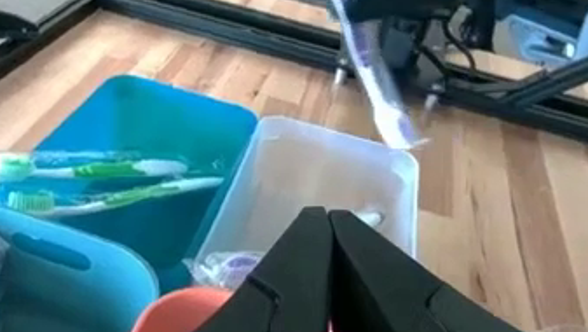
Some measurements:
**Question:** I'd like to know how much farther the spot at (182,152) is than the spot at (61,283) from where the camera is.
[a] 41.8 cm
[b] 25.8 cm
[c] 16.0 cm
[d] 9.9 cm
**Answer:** [c] 16.0 cm

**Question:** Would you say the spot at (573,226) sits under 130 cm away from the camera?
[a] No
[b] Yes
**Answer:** [b] Yes

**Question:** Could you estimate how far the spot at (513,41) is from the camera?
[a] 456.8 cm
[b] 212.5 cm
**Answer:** [b] 212.5 cm

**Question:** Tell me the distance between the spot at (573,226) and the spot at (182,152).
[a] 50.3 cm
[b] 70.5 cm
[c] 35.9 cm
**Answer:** [c] 35.9 cm

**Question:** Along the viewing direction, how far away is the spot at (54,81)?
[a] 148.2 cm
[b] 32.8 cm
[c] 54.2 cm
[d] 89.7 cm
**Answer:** [c] 54.2 cm

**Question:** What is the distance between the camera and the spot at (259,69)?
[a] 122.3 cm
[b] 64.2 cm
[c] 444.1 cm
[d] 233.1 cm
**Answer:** [b] 64.2 cm

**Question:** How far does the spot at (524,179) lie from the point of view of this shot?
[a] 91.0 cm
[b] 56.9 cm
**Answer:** [b] 56.9 cm

